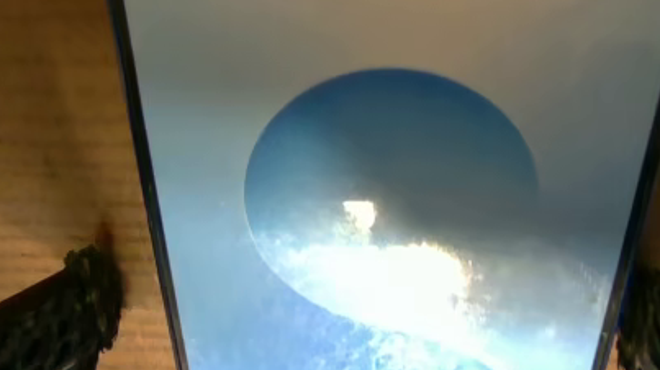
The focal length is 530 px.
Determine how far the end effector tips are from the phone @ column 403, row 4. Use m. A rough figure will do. 0.05 metres
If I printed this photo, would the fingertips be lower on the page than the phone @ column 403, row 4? yes
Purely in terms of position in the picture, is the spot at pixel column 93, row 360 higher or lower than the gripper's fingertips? lower
